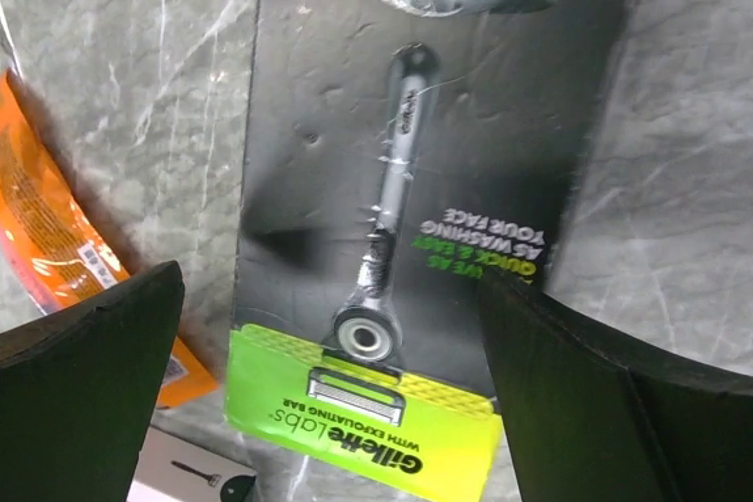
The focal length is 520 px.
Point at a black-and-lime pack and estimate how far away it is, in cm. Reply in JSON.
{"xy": [436, 46], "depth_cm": 13.5}
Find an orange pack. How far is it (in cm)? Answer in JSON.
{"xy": [9, 184], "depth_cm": 24.1}
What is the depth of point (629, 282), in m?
0.189
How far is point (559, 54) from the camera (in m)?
0.127
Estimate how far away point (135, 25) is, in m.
0.218
